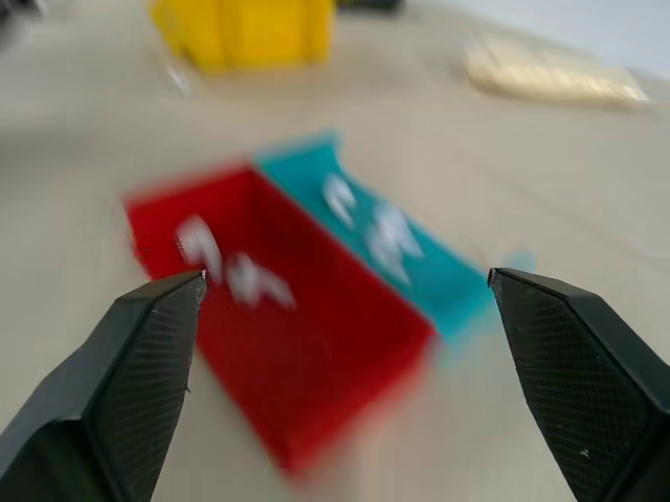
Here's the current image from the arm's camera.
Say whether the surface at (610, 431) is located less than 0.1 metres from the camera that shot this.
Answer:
yes
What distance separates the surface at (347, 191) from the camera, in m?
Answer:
Roughly 0.275 metres from the viewpoint.
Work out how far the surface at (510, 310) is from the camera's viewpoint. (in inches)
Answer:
3.7 inches from the camera.
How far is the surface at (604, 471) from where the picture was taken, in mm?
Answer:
Maybe 63 millimetres.
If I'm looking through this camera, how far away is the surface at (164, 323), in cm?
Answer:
I'd say 7.7 centimetres.
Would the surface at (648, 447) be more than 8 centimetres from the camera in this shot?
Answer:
no
